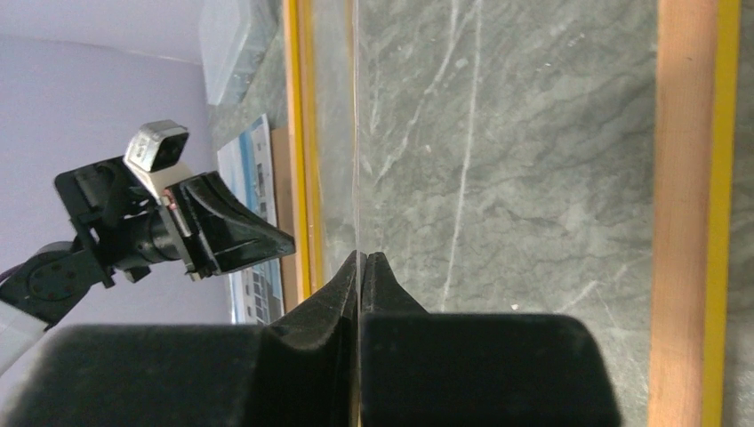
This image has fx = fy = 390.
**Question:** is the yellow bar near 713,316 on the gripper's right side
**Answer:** Yes

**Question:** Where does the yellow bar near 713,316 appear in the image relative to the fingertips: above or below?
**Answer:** Below

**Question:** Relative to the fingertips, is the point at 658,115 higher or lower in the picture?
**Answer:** Higher

